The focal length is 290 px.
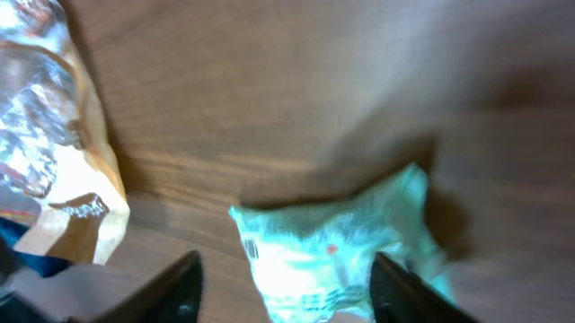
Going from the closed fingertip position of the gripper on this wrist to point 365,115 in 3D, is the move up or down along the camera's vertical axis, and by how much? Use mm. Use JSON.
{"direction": "up", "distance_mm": 56}

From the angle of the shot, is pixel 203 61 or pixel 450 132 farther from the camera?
pixel 203 61

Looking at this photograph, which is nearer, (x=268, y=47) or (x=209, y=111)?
(x=268, y=47)

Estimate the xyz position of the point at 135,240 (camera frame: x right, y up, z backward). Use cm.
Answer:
(-15.9, -8.5, -30.8)

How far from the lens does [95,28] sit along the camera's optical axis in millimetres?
216

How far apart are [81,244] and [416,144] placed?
0.29 metres

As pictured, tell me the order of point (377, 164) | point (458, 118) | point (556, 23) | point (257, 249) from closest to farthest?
point (556, 23)
point (458, 118)
point (377, 164)
point (257, 249)

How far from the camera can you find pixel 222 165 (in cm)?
20.0

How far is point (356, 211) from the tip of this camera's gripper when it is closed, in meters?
0.06

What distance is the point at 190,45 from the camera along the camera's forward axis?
17.6 centimetres

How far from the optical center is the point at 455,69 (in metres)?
0.11

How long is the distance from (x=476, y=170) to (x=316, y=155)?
0.244 feet

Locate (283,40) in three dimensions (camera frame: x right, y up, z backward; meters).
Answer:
(-0.001, 0.060, -0.146)

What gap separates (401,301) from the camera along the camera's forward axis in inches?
2.68

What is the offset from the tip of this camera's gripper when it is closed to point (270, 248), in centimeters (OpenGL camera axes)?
(-0.8, -1.4, -6.6)

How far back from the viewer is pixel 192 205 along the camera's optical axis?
234 millimetres

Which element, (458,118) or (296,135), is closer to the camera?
(458,118)

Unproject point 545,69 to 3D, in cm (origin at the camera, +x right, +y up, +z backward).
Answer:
(9.2, 3.2, -10.1)

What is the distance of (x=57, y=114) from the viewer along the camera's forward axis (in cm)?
22.8

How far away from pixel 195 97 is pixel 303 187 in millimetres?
91

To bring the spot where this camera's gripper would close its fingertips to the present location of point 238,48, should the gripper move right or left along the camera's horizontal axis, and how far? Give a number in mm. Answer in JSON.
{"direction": "left", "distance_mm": 25}

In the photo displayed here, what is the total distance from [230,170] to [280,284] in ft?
0.26

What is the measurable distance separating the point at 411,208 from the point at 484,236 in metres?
0.03

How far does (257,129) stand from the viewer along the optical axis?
174 mm

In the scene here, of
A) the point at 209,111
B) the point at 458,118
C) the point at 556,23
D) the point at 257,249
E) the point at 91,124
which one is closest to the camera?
the point at 556,23

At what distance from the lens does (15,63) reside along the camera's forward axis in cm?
22.2

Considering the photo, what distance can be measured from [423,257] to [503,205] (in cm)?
4.2
